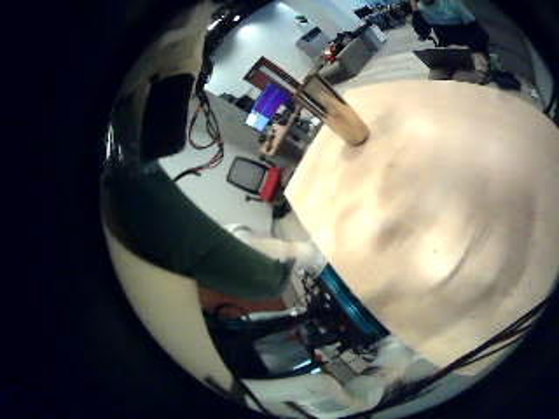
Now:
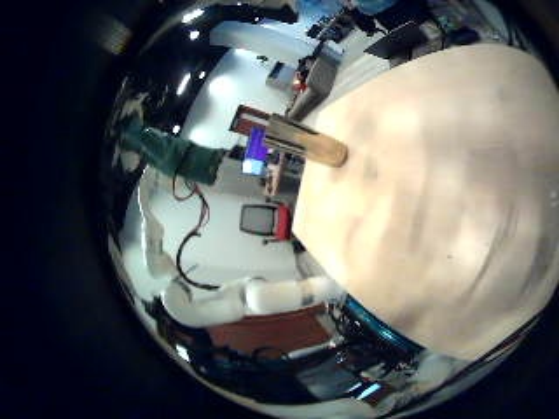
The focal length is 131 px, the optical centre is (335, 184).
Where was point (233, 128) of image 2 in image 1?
[248, 77]
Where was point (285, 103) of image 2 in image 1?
[308, 69]
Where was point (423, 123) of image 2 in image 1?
[443, 138]
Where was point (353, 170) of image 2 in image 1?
[367, 154]
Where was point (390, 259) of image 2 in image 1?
[378, 241]
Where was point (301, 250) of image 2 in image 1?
[279, 216]
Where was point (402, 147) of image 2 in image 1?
[419, 151]
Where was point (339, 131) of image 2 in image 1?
[366, 114]
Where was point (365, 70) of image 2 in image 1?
[400, 67]
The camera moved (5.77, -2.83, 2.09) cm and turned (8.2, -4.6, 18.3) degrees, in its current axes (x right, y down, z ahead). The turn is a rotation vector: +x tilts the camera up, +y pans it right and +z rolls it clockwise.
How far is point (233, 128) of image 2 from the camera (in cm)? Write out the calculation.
In image 1: (248, 77)
Lens distortion: too large to triangulate
Estimated depth ≈ 273.8 cm
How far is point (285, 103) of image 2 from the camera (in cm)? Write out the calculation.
In image 1: (308, 69)
Lens distortion: too large to triangulate
Estimated depth ≈ 343.3 cm
